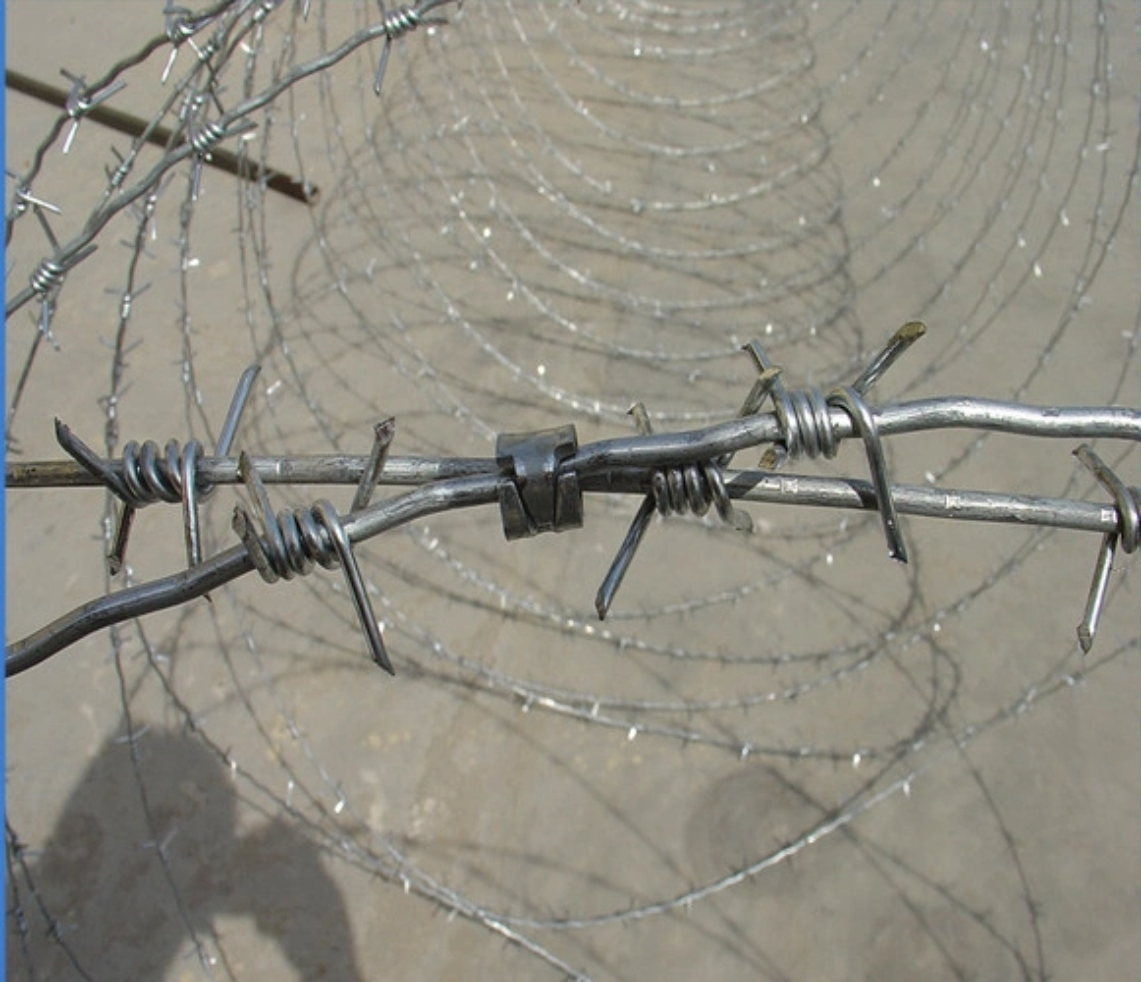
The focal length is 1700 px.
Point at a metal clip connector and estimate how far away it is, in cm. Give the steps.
Position in the image: (539, 482)
Edges: (539, 431), (539, 533)
Size in pixels = 533 - 431 = 102 px
Actual size: about 1.2 cm
Distance = focal length * actual size / size in pixels = 1700 * 1.2 / 102 = 20.0 cm
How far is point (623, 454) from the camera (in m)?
0.197
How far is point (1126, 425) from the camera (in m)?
0.205
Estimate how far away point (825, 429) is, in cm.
19.7
